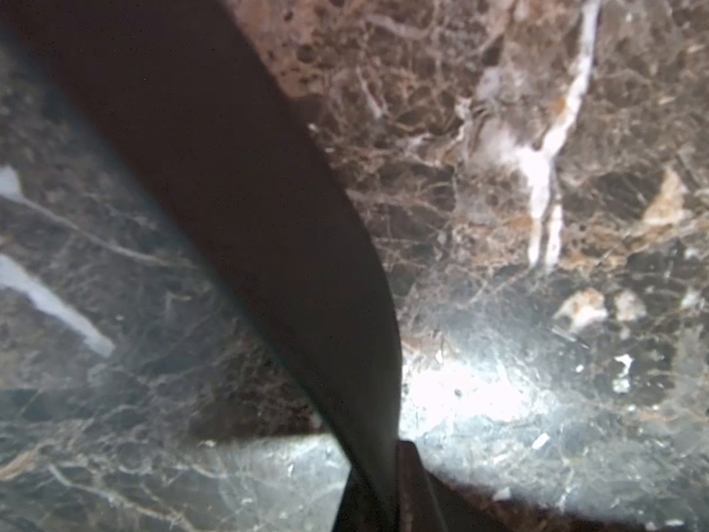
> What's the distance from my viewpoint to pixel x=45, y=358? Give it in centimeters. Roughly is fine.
9 centimeters.
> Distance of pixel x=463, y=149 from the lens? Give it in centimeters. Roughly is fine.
8 centimeters.
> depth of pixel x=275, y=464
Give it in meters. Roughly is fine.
0.10 meters.
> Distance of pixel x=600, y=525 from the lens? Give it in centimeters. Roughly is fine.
12 centimeters.
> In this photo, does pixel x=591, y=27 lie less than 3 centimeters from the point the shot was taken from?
No.
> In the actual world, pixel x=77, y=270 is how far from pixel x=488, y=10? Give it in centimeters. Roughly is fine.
10 centimeters.
